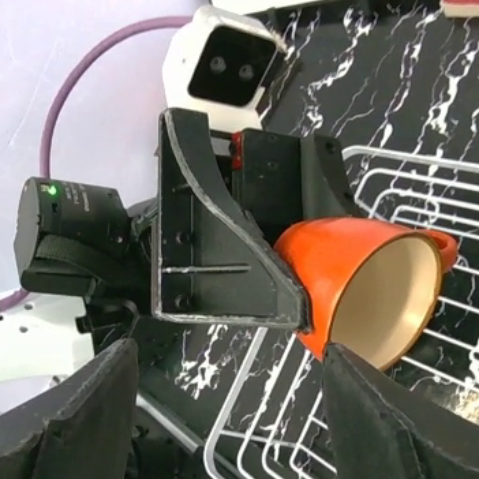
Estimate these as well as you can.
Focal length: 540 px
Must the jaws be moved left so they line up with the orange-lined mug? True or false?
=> false
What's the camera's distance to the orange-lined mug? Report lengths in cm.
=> around 22.5 centimetres
